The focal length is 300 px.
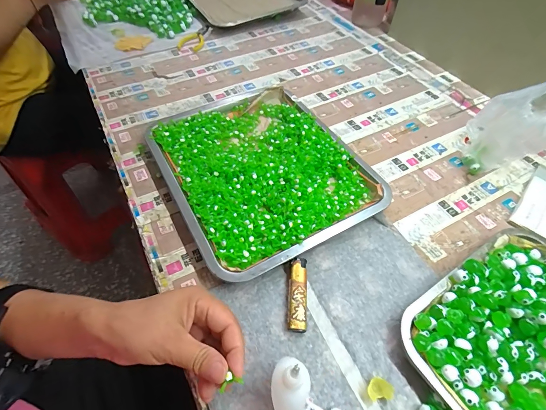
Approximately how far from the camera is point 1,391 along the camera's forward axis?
260 mm

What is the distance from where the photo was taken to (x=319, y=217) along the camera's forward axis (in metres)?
0.381

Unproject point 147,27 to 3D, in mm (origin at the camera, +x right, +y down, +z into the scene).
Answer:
(-316, -447, 761)

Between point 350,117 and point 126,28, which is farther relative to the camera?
point 126,28

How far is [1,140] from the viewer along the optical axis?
2.359 feet

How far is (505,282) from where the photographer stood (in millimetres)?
323

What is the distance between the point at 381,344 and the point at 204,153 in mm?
339

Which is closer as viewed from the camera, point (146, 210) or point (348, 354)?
point (348, 354)

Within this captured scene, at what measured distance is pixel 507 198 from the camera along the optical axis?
0.430 m

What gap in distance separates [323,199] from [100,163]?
45.97 inches

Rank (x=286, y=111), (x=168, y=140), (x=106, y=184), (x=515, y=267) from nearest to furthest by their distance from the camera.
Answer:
(x=515, y=267) < (x=168, y=140) < (x=286, y=111) < (x=106, y=184)

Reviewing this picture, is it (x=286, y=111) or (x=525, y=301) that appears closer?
(x=525, y=301)

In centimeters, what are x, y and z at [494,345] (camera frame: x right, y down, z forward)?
(21.1, 13.4, 28.8)

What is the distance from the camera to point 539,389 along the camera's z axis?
0.285 meters

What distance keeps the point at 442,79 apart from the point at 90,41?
789 millimetres

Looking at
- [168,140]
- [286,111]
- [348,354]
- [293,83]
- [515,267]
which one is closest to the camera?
[348,354]

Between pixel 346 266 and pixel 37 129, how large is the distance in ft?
3.691

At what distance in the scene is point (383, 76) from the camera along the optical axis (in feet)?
2.004

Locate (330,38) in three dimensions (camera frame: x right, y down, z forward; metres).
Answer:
(0.135, -0.393, 0.712)

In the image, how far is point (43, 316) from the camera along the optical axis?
0.268m

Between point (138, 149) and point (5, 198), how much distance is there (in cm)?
120.6

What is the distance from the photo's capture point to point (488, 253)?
13.77 inches

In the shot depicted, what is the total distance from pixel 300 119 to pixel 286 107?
4.7 centimetres
